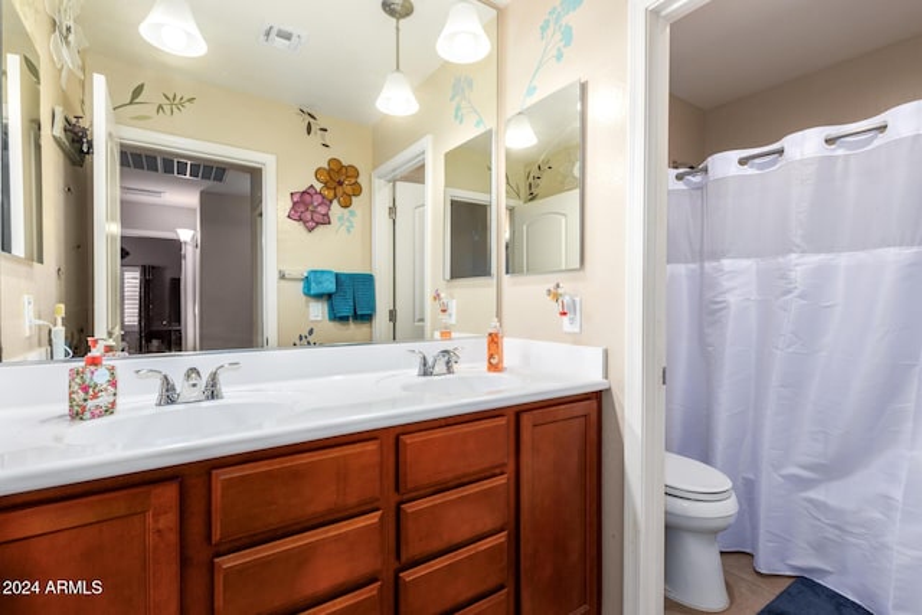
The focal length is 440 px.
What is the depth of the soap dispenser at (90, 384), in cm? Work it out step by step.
Opposite edges: (93, 338), (93, 419)
Physical span ≈ 17.8 cm
Span in pixels = 419 - 338 = 81 px
Depth = focal length * physical span / span in pixels = 440 * 17.8 / 81 = 96.7 cm
